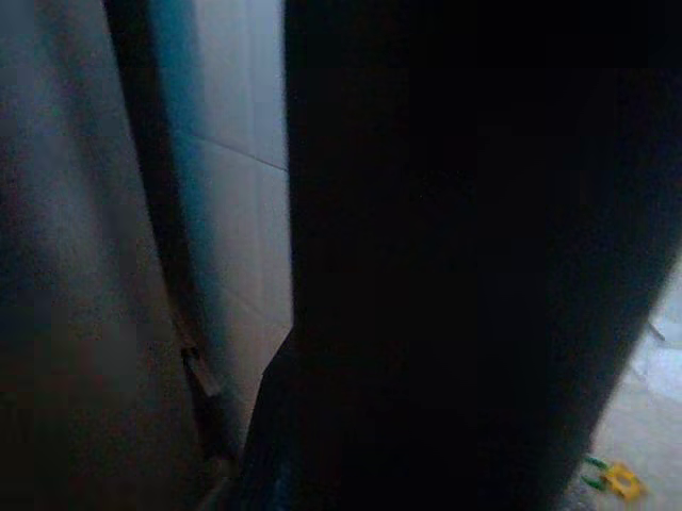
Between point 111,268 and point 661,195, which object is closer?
point 661,195

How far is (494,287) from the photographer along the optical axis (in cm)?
7.0

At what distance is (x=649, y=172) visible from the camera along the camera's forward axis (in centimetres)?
6.4

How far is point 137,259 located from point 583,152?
529 millimetres

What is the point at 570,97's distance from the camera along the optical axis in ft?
0.21

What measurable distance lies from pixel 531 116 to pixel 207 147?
0.52 meters

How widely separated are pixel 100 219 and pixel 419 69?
1.580 feet

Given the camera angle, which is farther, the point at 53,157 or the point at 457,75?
the point at 53,157

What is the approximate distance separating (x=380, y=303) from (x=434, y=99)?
0.04 metres

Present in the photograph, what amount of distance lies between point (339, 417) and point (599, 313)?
48 millimetres

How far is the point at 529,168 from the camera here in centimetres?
6.6

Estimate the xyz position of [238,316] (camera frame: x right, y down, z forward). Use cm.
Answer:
(-15.3, 9.8, 64.0)

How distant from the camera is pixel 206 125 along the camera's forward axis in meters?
0.52

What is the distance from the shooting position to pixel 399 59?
0.07 metres

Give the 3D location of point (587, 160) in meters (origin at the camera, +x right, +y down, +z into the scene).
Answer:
(0.037, -0.013, 0.064)

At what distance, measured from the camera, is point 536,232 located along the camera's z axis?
0.222 feet

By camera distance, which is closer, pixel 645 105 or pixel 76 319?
pixel 645 105

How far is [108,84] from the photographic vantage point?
0.42m

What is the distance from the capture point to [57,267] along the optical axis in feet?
1.47

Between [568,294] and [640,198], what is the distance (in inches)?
0.70

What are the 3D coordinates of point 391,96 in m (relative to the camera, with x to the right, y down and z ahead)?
(0.008, -0.024, 0.067)
